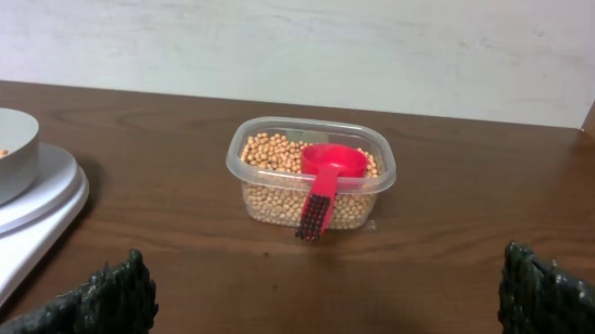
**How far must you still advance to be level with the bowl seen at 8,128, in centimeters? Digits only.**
23.4

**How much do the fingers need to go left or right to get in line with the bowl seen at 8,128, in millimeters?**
left: 291

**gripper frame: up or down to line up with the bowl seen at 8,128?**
down

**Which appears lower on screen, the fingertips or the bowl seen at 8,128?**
the fingertips

